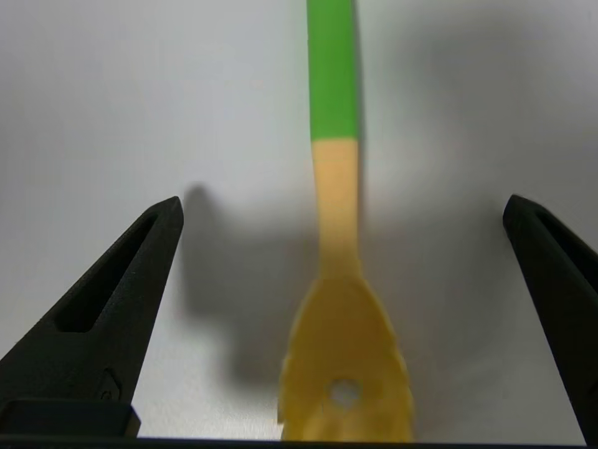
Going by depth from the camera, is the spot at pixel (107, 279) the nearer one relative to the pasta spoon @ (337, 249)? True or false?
True.
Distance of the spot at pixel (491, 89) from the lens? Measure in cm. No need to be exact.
14
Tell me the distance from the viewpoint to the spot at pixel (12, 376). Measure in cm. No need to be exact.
7
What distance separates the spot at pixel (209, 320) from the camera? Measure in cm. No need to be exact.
13
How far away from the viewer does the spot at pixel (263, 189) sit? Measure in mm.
138
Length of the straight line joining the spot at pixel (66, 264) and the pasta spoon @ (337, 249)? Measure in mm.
88
